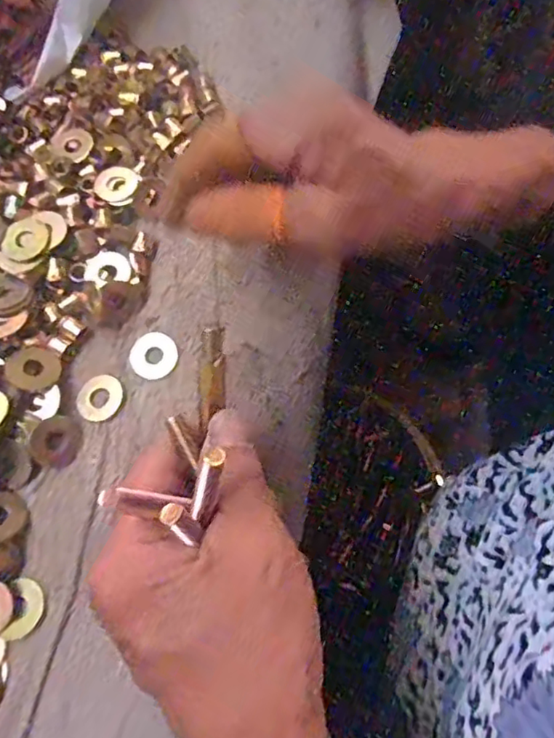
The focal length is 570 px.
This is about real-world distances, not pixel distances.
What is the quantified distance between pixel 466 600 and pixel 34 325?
9.95 inches

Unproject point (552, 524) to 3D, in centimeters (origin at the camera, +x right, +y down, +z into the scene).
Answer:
(12.6, 6.9, 25.9)

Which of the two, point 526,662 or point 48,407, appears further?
point 48,407

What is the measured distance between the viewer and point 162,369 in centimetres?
27.1

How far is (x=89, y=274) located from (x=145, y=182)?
54mm

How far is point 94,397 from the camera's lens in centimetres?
27.1

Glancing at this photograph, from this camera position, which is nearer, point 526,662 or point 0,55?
point 526,662

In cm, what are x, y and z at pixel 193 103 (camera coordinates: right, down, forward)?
(-4.4, -14.3, 29.4)

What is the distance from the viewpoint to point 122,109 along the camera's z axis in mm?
292

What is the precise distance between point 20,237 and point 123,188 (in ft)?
0.169

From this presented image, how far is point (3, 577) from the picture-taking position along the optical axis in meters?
0.253

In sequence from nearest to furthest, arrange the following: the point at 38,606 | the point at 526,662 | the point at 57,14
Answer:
1. the point at 526,662
2. the point at 38,606
3. the point at 57,14

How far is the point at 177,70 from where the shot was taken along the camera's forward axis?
11.79 inches

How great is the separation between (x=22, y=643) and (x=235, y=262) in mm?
175

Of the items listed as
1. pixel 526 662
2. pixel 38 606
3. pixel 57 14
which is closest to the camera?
pixel 526 662

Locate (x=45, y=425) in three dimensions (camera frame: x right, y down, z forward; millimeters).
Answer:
(-96, 21, 262)

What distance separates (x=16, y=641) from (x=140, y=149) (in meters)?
0.221

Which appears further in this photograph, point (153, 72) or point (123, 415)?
point (153, 72)

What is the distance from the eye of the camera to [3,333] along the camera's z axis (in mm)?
259

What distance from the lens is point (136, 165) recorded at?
289 millimetres

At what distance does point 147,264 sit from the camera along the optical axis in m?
0.280

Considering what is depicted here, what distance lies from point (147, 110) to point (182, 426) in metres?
0.177

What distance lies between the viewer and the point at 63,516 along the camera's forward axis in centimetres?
26.1
